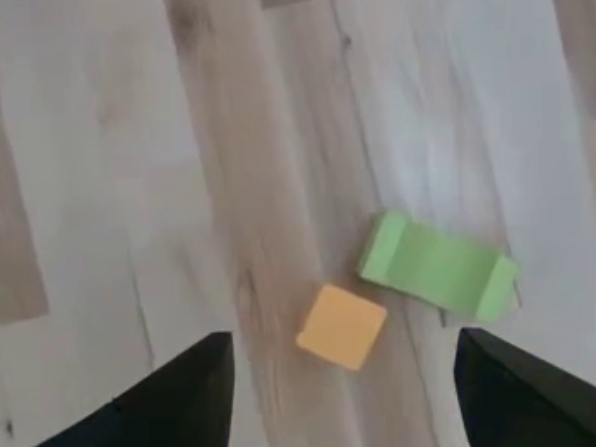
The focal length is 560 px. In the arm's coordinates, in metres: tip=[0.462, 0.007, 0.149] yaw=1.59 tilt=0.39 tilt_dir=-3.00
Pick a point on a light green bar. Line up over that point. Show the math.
Light green bar: pixel (435, 269)
Going straight down, the gripper lands at: (335, 311)
Error right in the picture ~ 0.045 m
Error up in the picture ~ 0.017 m
Picture right, in the arm's axes = (cos(yaw), sin(yaw)) = (cos(1.59), sin(1.59)) = (-0.019, 1.000)
Picture up, in the arm's axes = (-sin(yaw), cos(yaw)) = (-1.000, -0.019)
Move = error right * picture right + error up * picture up = 0.045 * (-0.019, 1.000) + 0.017 * (-1.000, -0.019) = (-0.018, 0.045) m
Goal = tip + move = (0.462, 0.007) + (-0.018, 0.045) = (0.444, 0.052) m
Distance to move = sqrt((-0.018)**2 + 0.045**2) = 0.048 m
Already lined up (within 0.02 m)? 0.048 >= 0.02, so no
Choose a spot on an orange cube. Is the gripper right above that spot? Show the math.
Orange cube: pixel (341, 326)
Going straight down, the gripper lands at: (335, 311)
Error right in the picture ~ 0.003 m
Error up in the picture ~ -0.006 m
Picture right, in the arm's axes = (cos(yaw), sin(yaw)) = (cos(1.59), sin(1.59)) = (-0.019, 1.000)
Picture up, in the arm's axes = (-sin(yaw), cos(yaw)) = (-1.000, -0.019)
Move = error right * picture right + error up * picture up = 0.003 * (-0.019, 1.000) + (-0.006) * (-1.000, -0.019) = (0.006, 0.003) m
Goal = tip + move = (0.462, 0.007) + (0.006, 0.003) = (0.468, 0.010) m
Distance to move = sqrt(0.006**2 + 0.003**2) = 0.007 m
Lined up (within 0.02 m)? 0.007 < 0.02, so yes
